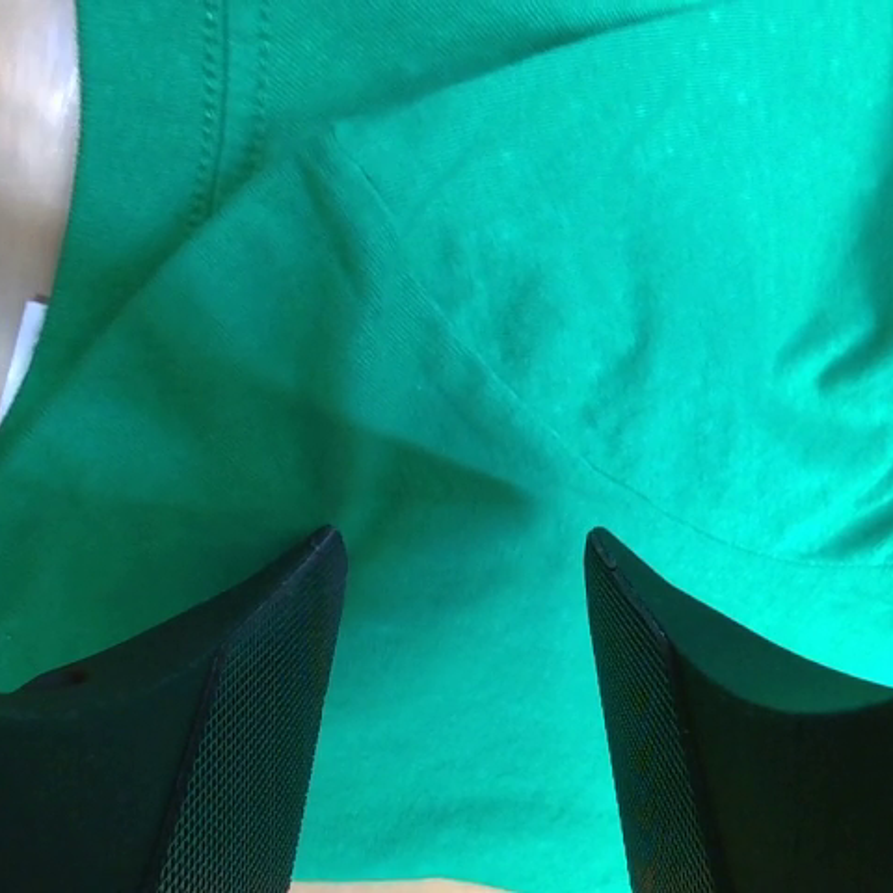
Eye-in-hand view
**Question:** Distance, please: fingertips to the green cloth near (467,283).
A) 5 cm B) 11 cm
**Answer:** A) 5 cm

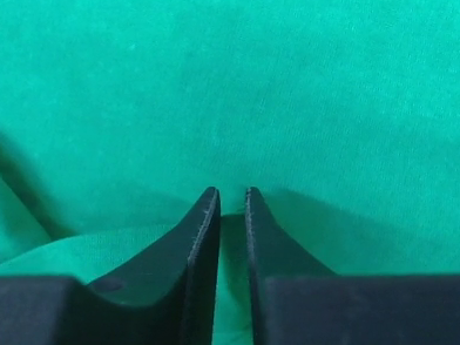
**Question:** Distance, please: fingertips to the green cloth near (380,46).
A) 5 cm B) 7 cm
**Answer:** B) 7 cm

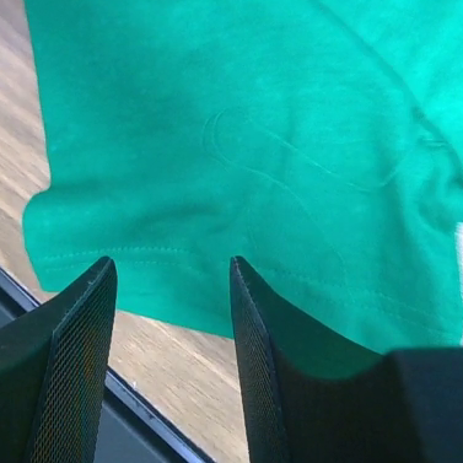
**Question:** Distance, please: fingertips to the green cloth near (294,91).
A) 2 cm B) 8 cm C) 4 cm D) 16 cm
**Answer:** B) 8 cm

